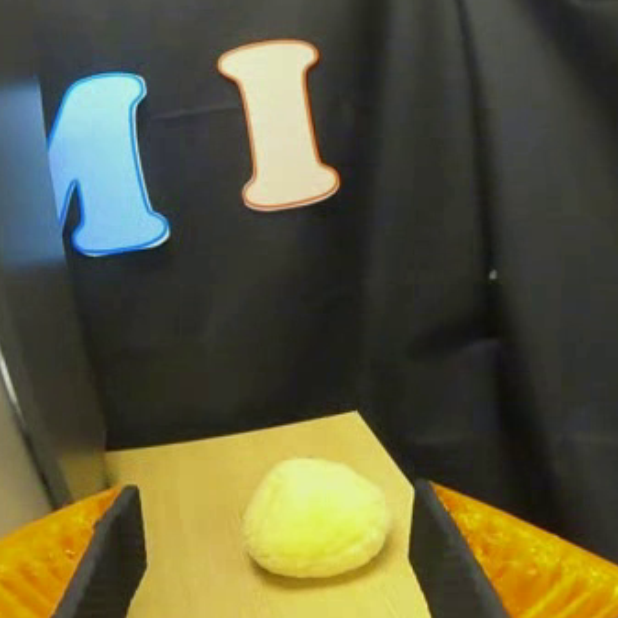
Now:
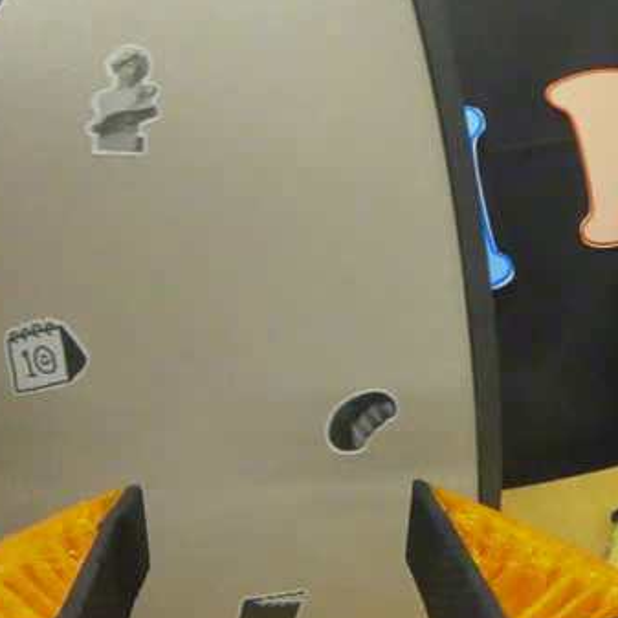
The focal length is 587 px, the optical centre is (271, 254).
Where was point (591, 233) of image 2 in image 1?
[253, 197]
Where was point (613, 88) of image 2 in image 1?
[288, 59]
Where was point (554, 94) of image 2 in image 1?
[225, 63]
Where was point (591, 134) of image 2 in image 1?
[259, 102]
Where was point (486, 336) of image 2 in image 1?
[1, 297]
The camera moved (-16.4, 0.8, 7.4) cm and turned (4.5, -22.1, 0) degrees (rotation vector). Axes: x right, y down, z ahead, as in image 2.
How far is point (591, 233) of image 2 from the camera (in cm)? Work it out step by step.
Same point in image 1: (253, 197)
Lens distortion: too large to triangulate
Estimated depth ≈ 79.6 cm
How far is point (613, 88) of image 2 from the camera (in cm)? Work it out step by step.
Same point in image 1: (288, 59)
Lens distortion: too large to triangulate
Estimated depth ≈ 77.6 cm
